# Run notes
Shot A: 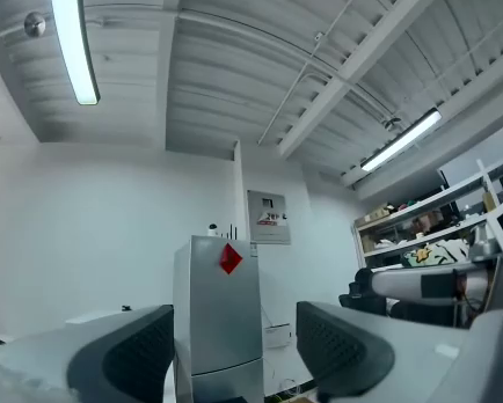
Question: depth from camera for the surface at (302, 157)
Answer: 254 centimeters

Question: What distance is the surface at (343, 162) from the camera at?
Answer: 271 centimeters

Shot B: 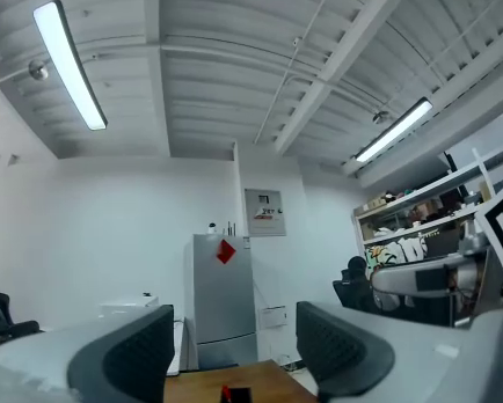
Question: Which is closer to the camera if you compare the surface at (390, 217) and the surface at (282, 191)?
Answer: the surface at (282, 191)

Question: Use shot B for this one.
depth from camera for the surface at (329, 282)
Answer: 214 centimeters

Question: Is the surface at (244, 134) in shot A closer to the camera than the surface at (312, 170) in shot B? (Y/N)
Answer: Y

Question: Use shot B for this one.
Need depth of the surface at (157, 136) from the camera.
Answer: 197 centimeters

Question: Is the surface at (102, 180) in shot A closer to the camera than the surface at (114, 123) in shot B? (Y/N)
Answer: Y

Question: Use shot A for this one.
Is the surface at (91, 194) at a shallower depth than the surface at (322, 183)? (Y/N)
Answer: Y

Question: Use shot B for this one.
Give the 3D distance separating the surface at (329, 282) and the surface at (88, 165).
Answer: 355 centimeters

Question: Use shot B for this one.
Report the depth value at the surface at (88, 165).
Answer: 169 centimeters

